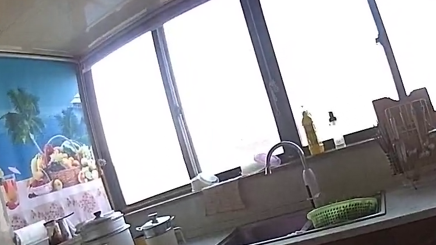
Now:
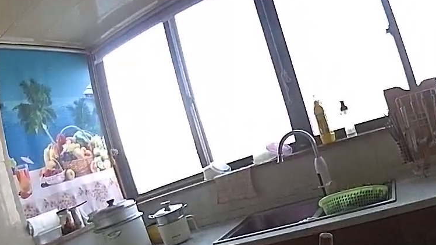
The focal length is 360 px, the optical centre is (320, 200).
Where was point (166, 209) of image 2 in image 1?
[154, 221]
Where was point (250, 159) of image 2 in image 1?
[237, 171]
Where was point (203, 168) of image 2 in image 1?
[191, 179]
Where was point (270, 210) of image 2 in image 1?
[259, 223]
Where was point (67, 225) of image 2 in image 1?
[54, 237]
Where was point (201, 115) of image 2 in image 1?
[189, 125]
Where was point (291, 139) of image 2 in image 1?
[280, 150]
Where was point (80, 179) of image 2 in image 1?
[68, 190]
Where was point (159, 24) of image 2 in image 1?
[148, 32]
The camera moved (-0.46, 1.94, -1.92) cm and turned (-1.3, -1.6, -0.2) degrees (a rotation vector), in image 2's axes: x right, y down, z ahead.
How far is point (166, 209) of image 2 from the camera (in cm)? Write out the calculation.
Same point in image 1: (154, 221)
Lens distortion: too large to triangulate
Estimated depth ≈ 173.4 cm
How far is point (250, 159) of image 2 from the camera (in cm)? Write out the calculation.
Same point in image 1: (237, 171)
Lens distortion: small
Corrected for the turn = (237, 171) rotated by (1.3, 1.6, 0.2) degrees = (247, 163)
Shift in y = 163 - 159 = 4 px, too small to triangulate
Estimated depth ≈ 205.7 cm
